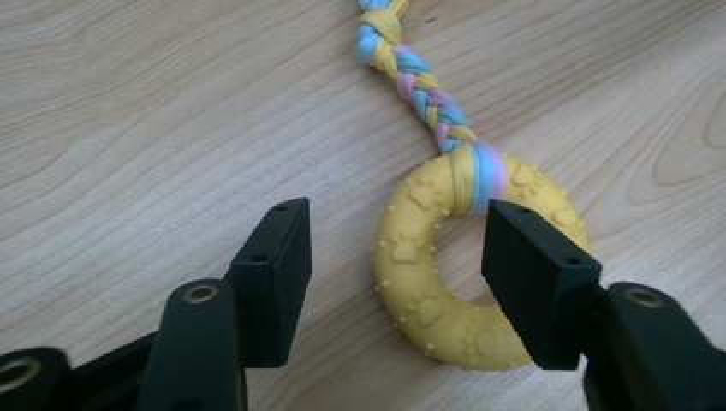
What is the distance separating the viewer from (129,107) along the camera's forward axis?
5.69 inches

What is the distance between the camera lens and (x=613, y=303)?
0.064 m

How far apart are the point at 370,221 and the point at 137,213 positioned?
0.084 m

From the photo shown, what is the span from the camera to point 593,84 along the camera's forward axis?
0.156 m

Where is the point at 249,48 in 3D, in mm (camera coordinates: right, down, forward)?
(-48, -66, 154)

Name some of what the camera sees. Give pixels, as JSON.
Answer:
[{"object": "braided pastel rope", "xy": [423, 84]}, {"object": "yellow rubber ring toy", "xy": [446, 278]}]

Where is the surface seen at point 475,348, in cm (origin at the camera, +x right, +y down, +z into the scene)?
(3.3, 4.2, 10.8)

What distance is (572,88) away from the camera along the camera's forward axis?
0.155 metres

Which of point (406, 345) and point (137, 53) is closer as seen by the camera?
point (406, 345)

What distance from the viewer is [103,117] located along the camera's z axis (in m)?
0.143

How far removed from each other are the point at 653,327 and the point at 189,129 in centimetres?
14.9

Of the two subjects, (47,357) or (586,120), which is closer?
(47,357)

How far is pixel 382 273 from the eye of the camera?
0.368ft

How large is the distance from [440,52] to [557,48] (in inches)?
2.03

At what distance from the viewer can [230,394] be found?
4.7 cm

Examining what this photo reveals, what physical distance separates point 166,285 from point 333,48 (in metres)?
0.112

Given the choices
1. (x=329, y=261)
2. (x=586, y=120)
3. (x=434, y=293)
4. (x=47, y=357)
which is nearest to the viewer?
(x=47, y=357)

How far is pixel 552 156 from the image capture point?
145 millimetres
